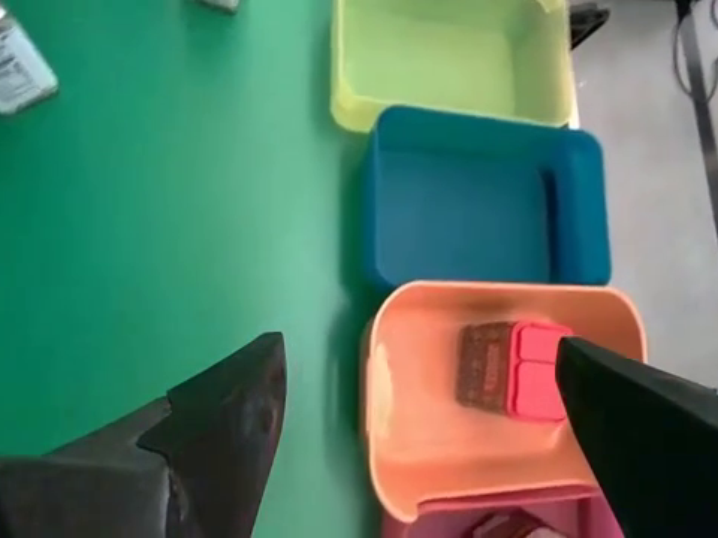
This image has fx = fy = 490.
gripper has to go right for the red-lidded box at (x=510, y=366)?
Yes
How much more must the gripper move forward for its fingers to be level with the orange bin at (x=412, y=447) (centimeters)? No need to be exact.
About 20 cm.
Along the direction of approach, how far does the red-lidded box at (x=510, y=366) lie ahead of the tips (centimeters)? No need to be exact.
17 cm.
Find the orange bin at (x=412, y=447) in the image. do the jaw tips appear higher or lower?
Higher.
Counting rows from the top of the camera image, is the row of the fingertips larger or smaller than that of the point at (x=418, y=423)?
Smaller.
